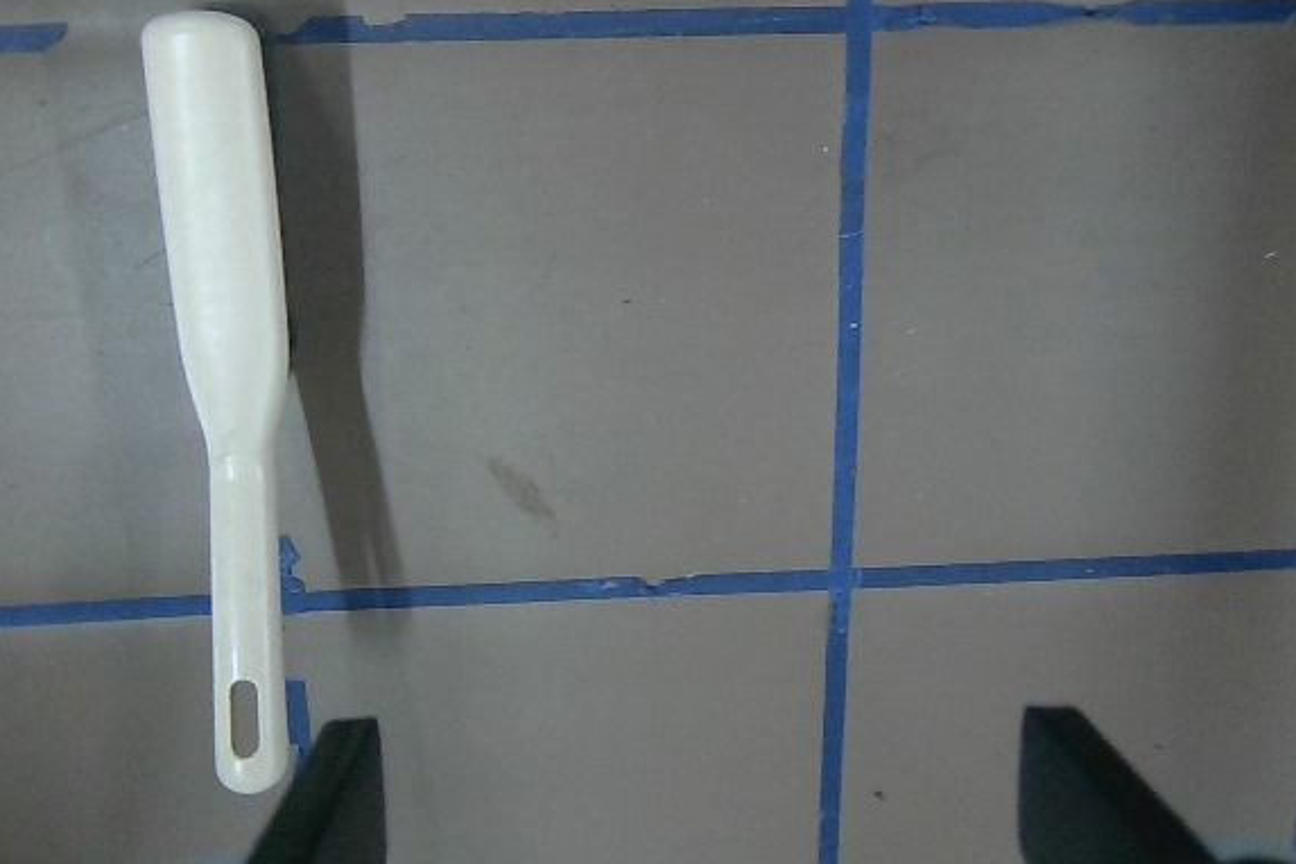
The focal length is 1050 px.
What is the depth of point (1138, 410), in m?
0.46
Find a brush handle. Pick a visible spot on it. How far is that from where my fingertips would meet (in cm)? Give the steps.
Where the fingertips would meet: at (692, 736), depth ≈ 16.0 cm
Brush handle: at (200, 53), depth ≈ 35.0 cm
Forward = object depth - fingertip depth = 35.0 - 16.0 = 19.0 cm
Right of the fingertips ≈ -15.0 cm
Down from the fingertips ≈ -15.9 cm
Total distance = √(forward² + right² + down²) = √(19.0² + (-15.0)² + (-15.9)²) = 29.0 cm
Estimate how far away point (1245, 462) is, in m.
0.47
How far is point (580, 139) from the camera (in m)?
0.41
